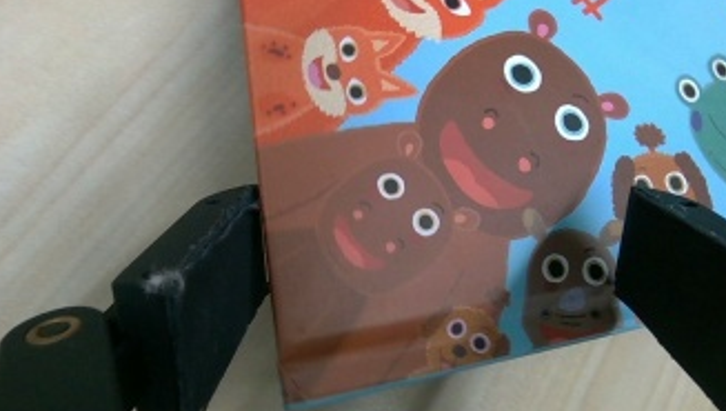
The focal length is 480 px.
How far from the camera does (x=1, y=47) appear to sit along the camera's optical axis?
117 mm

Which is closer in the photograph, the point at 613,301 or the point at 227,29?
the point at 613,301

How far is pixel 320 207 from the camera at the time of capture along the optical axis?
90 mm

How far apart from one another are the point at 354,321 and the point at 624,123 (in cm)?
7.8

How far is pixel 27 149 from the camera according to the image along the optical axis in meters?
0.115

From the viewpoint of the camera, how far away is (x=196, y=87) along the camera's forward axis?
0.410ft

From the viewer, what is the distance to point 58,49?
12.0 cm

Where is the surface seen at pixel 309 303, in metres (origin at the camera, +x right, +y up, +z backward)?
(-0.009, -0.017, -0.088)

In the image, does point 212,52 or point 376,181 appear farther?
point 212,52

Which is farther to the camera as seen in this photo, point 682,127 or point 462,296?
point 682,127

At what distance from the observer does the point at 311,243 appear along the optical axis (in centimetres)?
8.9

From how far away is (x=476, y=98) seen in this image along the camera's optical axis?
9.9cm

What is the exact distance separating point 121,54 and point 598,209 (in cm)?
12.0

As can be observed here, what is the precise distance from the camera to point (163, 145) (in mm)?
121

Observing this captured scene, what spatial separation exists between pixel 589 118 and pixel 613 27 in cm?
3.0

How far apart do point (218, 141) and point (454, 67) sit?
62 millimetres

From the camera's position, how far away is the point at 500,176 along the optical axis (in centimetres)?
9.7

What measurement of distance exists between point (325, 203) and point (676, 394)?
0.121 meters

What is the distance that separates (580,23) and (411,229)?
0.228ft

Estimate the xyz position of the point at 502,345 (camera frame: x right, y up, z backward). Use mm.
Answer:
(27, -27, -92)

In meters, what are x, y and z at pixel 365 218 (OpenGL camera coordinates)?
(0.001, -0.002, -0.091)
